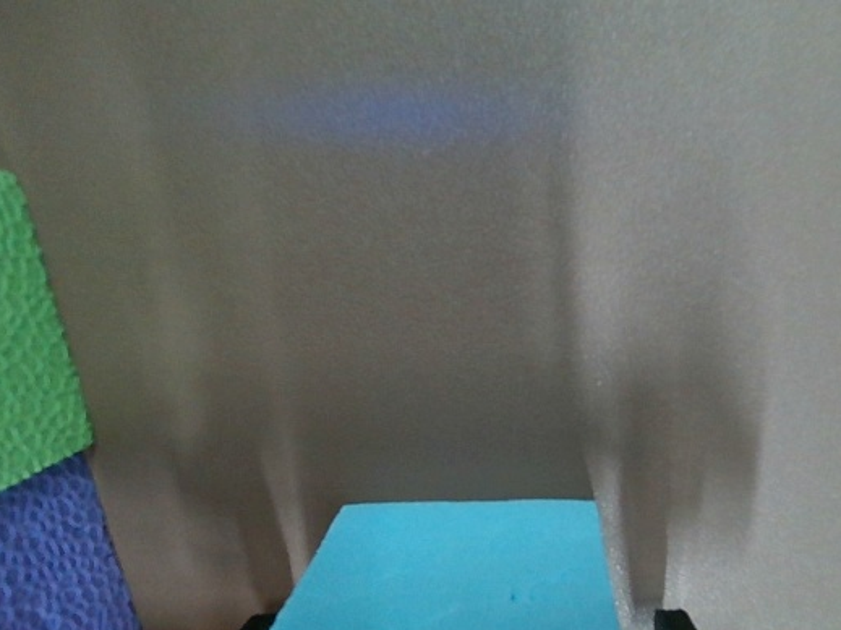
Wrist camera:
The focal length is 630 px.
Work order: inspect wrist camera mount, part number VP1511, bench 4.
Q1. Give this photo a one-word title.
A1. Blocks

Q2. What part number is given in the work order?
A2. The part number is VP1511.

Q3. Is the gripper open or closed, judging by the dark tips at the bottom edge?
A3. Open, with its tips apart

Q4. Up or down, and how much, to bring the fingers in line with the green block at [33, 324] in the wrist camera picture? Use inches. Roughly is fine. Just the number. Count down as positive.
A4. -3

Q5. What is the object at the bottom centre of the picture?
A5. A light blue block

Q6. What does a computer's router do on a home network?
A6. Directs traffic between devices and the internet

